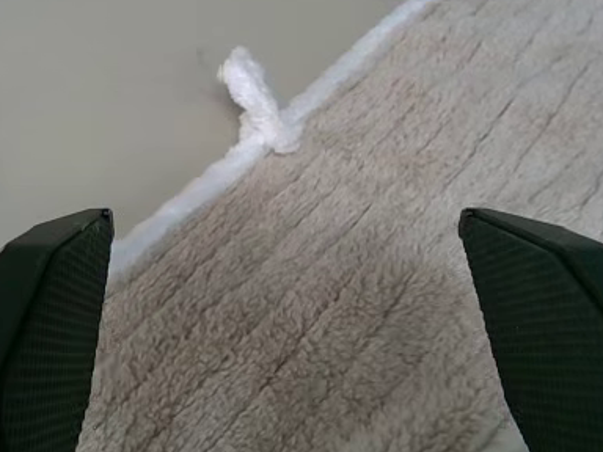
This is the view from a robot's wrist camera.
| the point at column 595, row 29 z-depth | 213 mm |
| the point at column 332, row 211–the point at column 138, row 437 distance | 74 mm |
| z offset the point at column 332, row 211 from the point at column 214, row 350 | 24 mm |
| depth of the point at column 138, row 437 | 132 mm |
